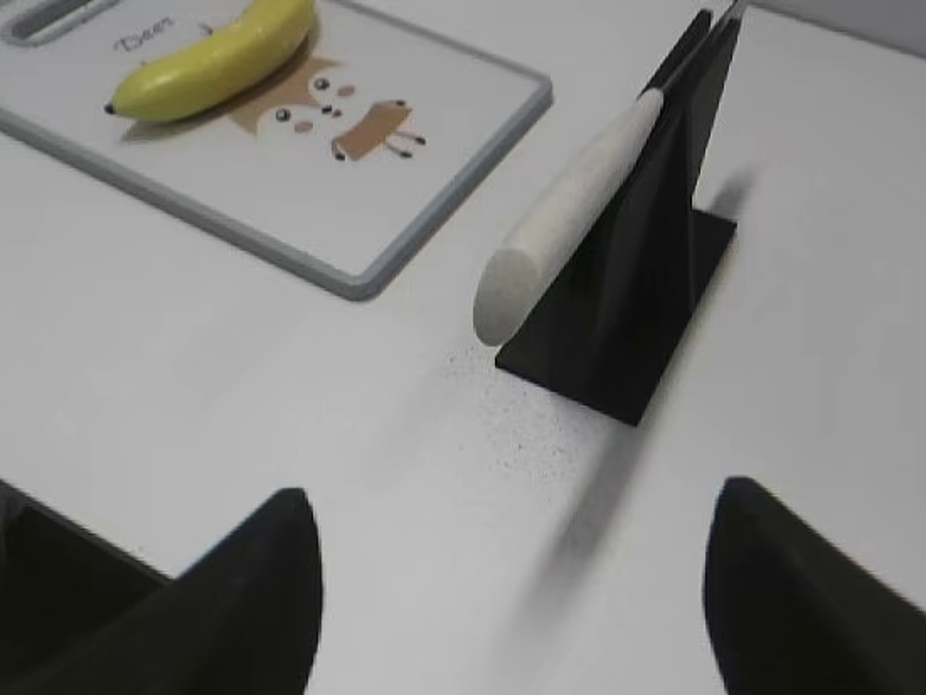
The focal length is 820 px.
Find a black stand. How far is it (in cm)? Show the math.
Position in the image: (600, 337)
Edges: (565, 394), (727, 74)
Size in the image = sqrt((727 - 565)^2 + (394 - 74)^2) = 359 px
Real size: about 17.8 cm
Depth = focal length * real size / size in the image = 820 * 17.8 / 359 = 40.7 cm
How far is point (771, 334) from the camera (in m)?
0.43
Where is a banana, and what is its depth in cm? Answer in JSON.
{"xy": [174, 88], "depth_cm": 48.3}
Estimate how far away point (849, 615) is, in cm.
8.2
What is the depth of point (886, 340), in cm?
43.6
